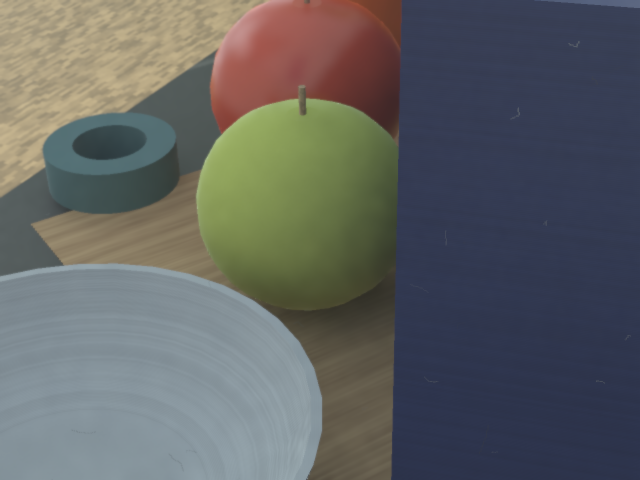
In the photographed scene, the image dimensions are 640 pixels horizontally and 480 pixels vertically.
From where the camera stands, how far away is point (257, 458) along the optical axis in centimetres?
31.8

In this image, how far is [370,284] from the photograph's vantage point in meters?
0.381

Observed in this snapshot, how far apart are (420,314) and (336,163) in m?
0.130

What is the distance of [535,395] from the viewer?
0.241 m

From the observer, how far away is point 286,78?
42.6cm

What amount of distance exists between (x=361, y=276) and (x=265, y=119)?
63 millimetres

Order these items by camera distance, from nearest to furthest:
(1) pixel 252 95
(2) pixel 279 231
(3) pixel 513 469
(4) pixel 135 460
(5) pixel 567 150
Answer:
1. (5) pixel 567 150
2. (3) pixel 513 469
3. (4) pixel 135 460
4. (2) pixel 279 231
5. (1) pixel 252 95

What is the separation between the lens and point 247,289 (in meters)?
0.380

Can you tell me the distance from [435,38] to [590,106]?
0.031m

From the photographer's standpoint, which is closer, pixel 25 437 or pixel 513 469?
pixel 513 469

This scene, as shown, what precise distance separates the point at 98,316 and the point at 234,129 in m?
0.079

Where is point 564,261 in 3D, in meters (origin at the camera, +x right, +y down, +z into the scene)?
(0.049, 0.004, 0.220)

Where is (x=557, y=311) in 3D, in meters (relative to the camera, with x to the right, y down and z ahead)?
(0.049, 0.015, 0.227)

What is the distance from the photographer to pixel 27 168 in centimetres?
244.0

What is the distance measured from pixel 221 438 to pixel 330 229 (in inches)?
3.00

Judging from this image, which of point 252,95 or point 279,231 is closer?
point 279,231

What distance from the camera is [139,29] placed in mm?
3104

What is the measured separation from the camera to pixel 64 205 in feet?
1.523

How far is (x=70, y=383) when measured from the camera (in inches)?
13.98

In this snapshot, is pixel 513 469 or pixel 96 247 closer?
pixel 513 469

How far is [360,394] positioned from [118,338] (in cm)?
8.2

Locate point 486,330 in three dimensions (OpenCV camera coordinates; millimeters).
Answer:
(36, 19, 235)

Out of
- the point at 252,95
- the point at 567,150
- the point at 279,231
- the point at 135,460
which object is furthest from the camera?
the point at 252,95
